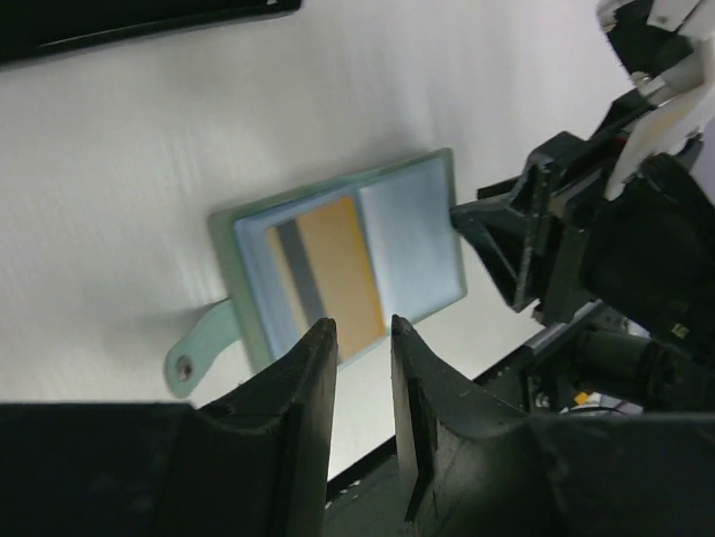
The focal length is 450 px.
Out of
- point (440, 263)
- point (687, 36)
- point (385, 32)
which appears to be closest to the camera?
point (687, 36)

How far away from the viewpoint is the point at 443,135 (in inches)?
11.73

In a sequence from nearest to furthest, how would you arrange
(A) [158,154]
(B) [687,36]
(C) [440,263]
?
1. (B) [687,36]
2. (A) [158,154]
3. (C) [440,263]

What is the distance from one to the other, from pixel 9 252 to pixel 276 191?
0.113m

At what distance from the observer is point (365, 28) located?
0.819 feet

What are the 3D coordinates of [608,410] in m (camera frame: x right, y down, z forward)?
(0.261, 0.148, 0.462)

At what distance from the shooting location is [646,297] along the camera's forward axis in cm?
17.9

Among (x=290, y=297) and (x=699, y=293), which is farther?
(x=290, y=297)

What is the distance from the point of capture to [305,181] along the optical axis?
0.783ft

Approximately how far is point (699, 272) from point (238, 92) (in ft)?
0.680

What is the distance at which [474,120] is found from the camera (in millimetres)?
315

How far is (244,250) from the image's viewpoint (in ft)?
0.696

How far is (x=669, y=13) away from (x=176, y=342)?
226 millimetres

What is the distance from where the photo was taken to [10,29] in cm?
13.0

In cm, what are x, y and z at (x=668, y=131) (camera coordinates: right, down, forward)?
(11.7, -5.2, 16.8)

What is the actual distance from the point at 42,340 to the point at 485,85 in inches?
11.88

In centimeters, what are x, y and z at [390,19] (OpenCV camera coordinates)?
(1.9, -14.5, 26.0)

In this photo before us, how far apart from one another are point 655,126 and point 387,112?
141 mm

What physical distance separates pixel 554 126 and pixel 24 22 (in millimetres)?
365

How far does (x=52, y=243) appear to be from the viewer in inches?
6.82

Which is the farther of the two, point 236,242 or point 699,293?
point 236,242

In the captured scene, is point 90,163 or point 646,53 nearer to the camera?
point 646,53

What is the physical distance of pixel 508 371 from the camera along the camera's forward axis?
14.84 inches
